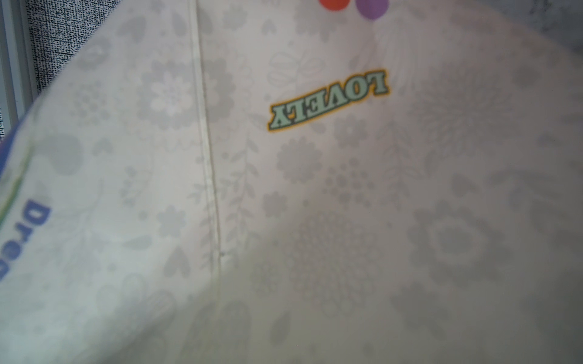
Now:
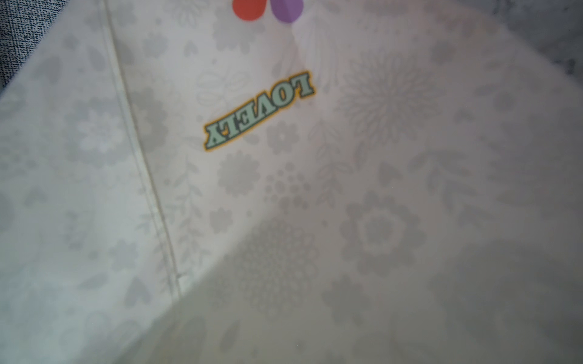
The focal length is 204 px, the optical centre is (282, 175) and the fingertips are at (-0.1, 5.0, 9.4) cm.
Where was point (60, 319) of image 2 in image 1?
[101, 273]
